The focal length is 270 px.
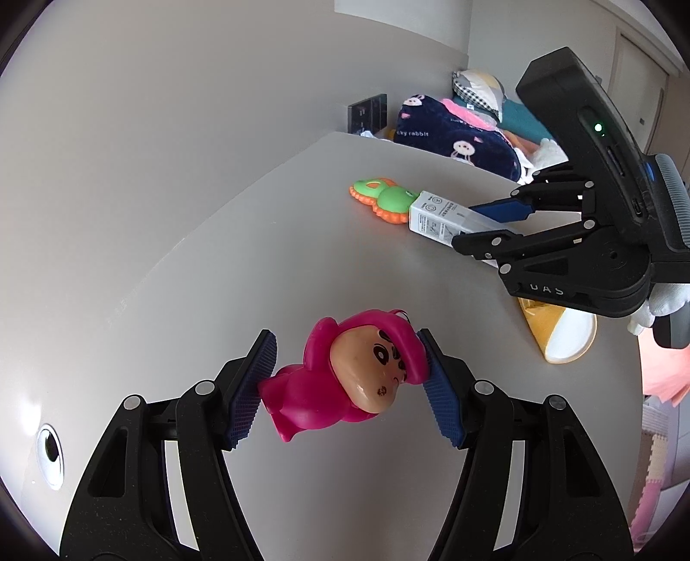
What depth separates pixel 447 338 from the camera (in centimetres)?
16.9

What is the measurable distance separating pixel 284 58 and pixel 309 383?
339mm

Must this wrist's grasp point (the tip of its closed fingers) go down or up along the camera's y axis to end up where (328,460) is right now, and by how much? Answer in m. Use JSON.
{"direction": "down", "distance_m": 0.067}

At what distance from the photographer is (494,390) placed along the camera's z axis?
0.068 metres

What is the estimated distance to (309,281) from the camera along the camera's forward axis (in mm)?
200

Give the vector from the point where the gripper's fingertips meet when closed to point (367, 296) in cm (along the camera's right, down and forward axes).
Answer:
(1.5, -1.9, 6.1)

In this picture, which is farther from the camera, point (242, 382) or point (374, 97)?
point (374, 97)

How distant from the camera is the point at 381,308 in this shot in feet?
0.608

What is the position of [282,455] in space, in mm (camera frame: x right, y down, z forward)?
(-35, 101, 120)

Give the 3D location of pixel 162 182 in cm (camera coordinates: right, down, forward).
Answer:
(-16.5, -8.2, 18.6)

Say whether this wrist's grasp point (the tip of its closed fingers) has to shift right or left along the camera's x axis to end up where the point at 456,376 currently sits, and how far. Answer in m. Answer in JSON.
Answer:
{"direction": "right", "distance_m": 0.037}

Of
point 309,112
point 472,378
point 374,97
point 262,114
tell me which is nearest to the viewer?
point 472,378

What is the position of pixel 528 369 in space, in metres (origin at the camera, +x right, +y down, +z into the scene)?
(0.130, 0.068, 0.150)

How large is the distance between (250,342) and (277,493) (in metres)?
0.099

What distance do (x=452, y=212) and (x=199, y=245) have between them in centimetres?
22.6

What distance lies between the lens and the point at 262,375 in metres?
0.096

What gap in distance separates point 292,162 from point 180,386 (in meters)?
0.296

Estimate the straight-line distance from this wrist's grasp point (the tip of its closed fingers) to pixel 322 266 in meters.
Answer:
0.091

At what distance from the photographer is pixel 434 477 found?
0.364 feet

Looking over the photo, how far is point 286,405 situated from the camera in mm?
80

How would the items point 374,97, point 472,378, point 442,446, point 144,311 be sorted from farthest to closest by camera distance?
1. point 374,97
2. point 144,311
3. point 442,446
4. point 472,378

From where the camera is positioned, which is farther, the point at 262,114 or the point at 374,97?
the point at 374,97

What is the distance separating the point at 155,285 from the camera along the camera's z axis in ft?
0.638

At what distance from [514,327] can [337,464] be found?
157 mm

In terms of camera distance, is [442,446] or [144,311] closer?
[442,446]

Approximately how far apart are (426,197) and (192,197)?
22.0 centimetres

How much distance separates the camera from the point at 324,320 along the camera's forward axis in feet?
0.312
